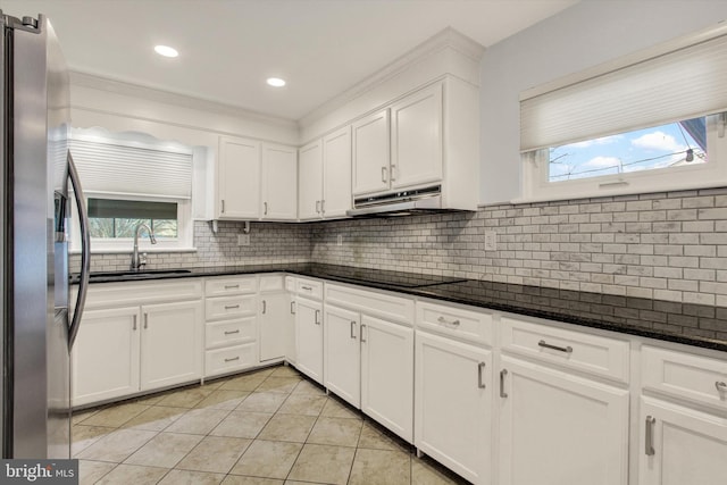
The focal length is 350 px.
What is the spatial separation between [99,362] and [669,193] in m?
3.49

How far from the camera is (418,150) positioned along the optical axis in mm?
2285

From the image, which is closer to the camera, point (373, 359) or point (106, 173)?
point (373, 359)

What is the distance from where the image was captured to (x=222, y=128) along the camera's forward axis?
322cm

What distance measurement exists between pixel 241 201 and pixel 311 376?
1707 mm

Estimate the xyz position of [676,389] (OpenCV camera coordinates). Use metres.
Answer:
(0.94, 0.44, 1.06)

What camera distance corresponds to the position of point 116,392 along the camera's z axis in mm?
2518

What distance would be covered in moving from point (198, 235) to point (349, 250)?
1457mm

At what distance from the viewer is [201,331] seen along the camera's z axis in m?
2.88

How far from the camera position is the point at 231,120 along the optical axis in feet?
10.7

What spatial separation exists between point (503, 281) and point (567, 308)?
2.49 feet

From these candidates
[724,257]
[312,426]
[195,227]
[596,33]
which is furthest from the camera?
[195,227]

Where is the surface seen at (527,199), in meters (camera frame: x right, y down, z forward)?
(0.95, -0.25, 2.02)

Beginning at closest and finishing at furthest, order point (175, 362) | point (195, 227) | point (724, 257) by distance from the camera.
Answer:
1. point (724, 257)
2. point (175, 362)
3. point (195, 227)

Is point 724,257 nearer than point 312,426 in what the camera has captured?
Yes

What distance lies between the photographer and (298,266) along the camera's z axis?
368 centimetres

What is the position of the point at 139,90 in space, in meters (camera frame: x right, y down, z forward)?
(-1.81, -1.23, 2.82)

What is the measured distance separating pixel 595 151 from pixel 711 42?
0.58 meters

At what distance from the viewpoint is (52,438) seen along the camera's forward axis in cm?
95

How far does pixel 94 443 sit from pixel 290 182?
252cm

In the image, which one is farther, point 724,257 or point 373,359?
point 373,359

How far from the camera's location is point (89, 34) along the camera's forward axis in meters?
2.10

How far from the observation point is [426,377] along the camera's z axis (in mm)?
1851
